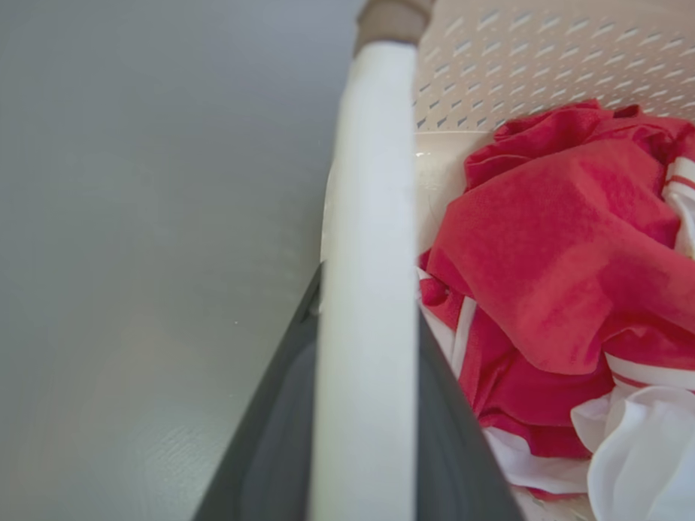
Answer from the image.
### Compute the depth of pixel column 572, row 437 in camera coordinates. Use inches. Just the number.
7.2

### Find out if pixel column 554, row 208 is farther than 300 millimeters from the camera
nope

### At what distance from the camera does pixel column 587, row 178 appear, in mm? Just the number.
144

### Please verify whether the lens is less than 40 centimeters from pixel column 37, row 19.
yep

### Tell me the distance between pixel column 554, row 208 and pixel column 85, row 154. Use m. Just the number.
0.300

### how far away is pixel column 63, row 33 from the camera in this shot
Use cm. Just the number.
26.1

